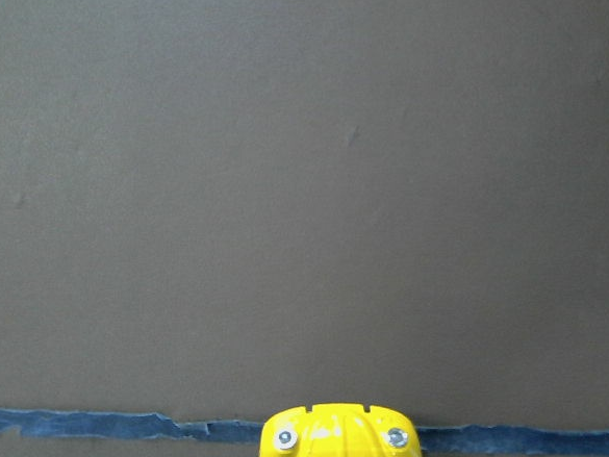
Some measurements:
Operator: So how far away from us is the surface at x=40, y=409 in this picture?
(a) 7 in
(b) 22 in
(c) 40 in
(d) 12 in
Robot: a
Operator: Quick one: depth of the surface at x=536, y=125?
(a) 7 in
(b) 2 in
(c) 3 in
Robot: a
Operator: Estimate how far from the lens the surface at x=464, y=27 is.
(a) 7 in
(b) 12 in
Robot: a
Operator: How far is it from the surface at x=464, y=27 over to the surface at x=40, y=409?
(a) 2 in
(b) 16 in
(c) 8 in
(d) 4 in
Robot: c
